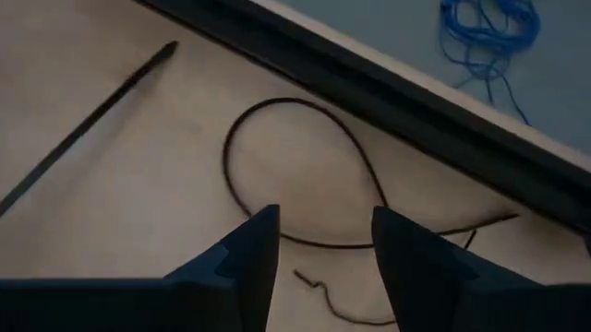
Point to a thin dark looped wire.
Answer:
(276, 166)

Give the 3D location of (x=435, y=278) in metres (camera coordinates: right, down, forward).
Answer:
(0.030, 0.025, 0.066)

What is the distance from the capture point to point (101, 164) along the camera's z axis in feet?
0.53

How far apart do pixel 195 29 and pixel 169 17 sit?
18mm

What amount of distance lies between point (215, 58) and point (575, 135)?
18.4cm

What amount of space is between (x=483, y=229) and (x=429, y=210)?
2.6 centimetres

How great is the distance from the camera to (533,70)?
14.9cm

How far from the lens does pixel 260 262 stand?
7.7cm

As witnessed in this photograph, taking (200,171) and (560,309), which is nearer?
(560,309)

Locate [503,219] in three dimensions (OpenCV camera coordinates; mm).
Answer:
(96, 24, 139)

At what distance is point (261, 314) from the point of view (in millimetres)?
82

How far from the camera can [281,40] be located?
0.14 m

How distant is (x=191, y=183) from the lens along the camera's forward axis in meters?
0.16

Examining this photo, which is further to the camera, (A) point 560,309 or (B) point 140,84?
(B) point 140,84

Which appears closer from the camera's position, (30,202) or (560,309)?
(560,309)

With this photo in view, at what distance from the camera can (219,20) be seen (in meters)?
0.15

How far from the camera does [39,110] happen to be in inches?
6.68

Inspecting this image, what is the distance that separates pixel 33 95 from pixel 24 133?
2.2 centimetres
